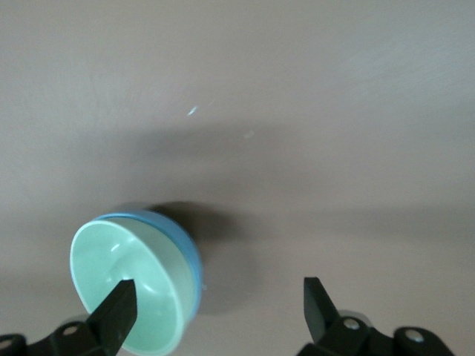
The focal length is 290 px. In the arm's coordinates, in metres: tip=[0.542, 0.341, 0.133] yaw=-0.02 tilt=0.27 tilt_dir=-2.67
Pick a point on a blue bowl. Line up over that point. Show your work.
Blue bowl: at (186, 245)
Going straight down, the gripper lands at: (257, 208)
Gap right in the picture: about -0.062 m
Gap up in the picture: about -0.028 m
Picture right, in the arm's axes = (cos(yaw), sin(yaw)) = (cos(-0.02), sin(-0.02)) = (1.000, -0.020)
Picture up, in the arm's axes = (-sin(yaw), cos(yaw)) = (0.020, 1.000)
Move = gap right * picture right + gap up * picture up = -0.062 * (1.000, -0.020) + (-0.028) * (0.020, 1.000) = (-0.063, -0.027) m
Goal = tip + move = (0.542, 0.341) + (-0.063, -0.027) = (0.479, 0.314) m
Length of the move = sqrt((-0.063)^2 + (-0.027)^2) = 0.069 m
Lined up already (within 0.02 m)? 0.069 >= 0.02, so no
